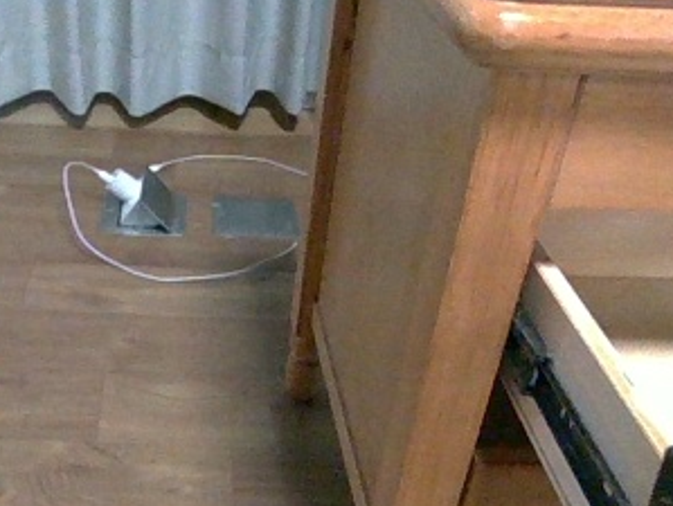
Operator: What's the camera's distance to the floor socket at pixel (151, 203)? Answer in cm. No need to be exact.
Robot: 130cm
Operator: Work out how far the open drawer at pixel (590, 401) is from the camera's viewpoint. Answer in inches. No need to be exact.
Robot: 16in
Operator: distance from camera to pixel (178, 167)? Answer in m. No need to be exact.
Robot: 1.46m
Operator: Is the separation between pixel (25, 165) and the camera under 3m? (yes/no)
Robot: yes
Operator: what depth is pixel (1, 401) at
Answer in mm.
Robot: 898mm
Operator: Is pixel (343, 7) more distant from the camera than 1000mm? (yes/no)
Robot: no
